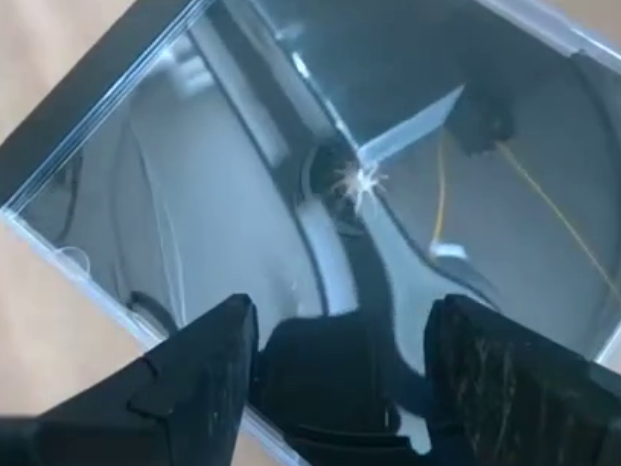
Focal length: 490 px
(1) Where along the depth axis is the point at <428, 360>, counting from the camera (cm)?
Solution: 10.3
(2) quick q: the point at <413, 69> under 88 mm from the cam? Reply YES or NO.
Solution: NO
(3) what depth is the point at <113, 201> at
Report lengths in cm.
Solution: 11.3
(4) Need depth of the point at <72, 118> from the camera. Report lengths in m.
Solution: 0.118
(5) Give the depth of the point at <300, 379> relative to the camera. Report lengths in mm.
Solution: 103
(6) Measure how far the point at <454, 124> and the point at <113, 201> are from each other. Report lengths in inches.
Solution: 3.2
